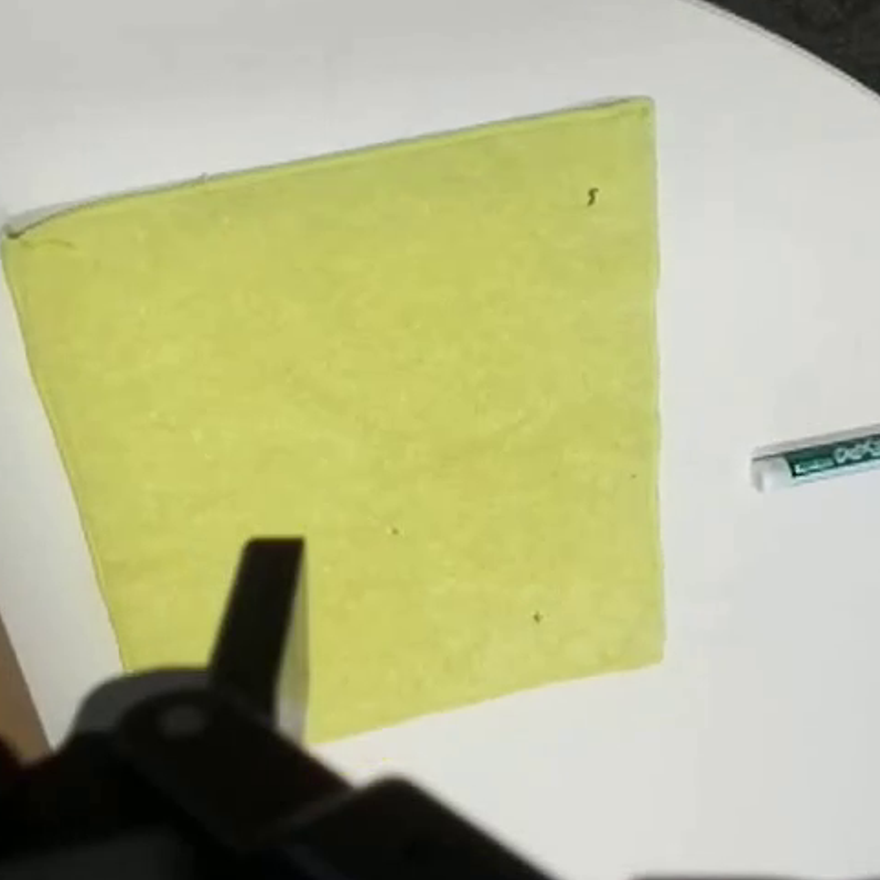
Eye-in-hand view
The yellow towel less wide than 0.19 m?
=> No
distance the yellow towel at (343, 333) and the marker at (855, 452)
=> 0.305 m
Depth to the marker, please.
=> 0.760 m
